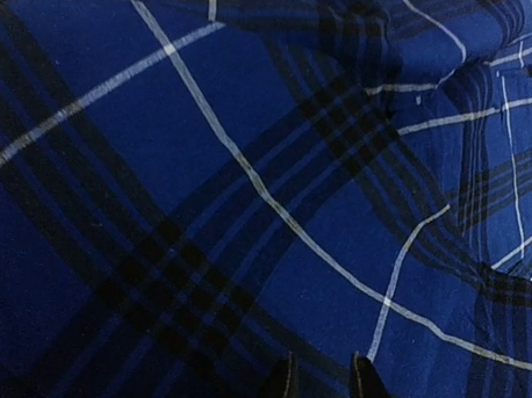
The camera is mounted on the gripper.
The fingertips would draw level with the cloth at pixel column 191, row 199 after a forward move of 45 mm.
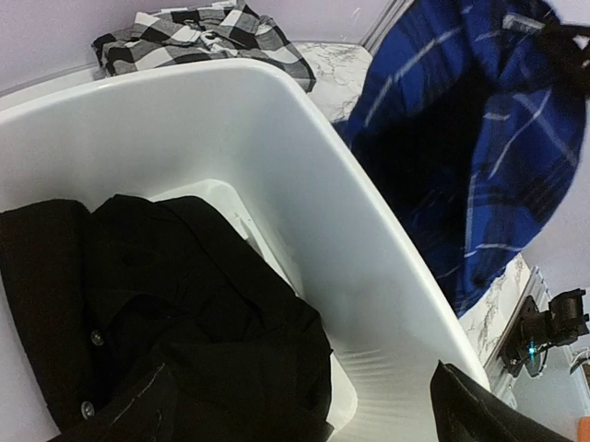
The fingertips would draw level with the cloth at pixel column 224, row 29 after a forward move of 353 mm.
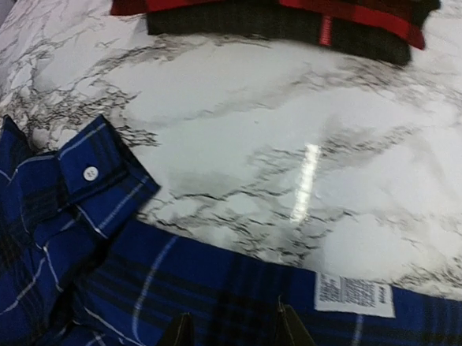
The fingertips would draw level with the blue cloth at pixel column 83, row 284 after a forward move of 61 mm.
